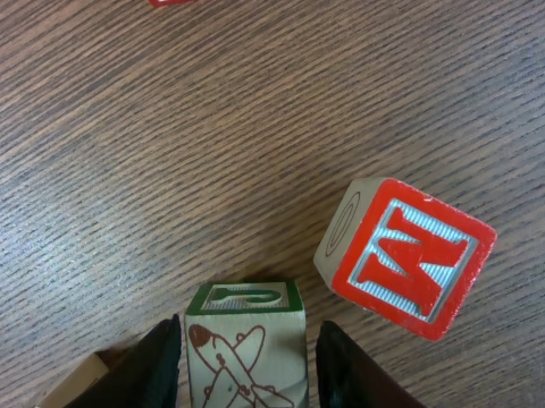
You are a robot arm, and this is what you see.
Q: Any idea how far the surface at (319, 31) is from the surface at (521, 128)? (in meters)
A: 0.068 meters
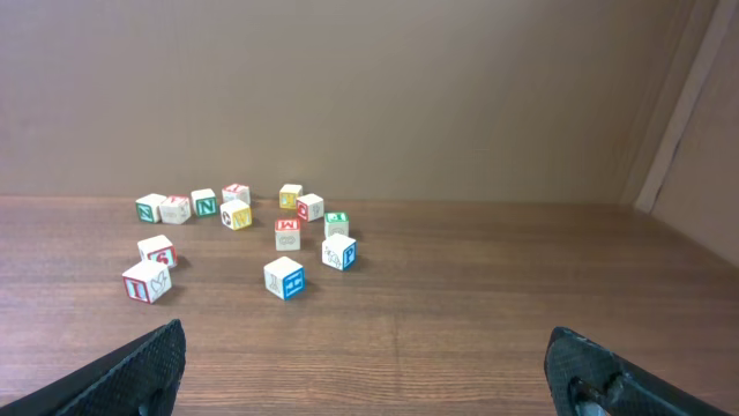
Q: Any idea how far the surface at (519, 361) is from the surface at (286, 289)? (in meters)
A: 0.235 meters
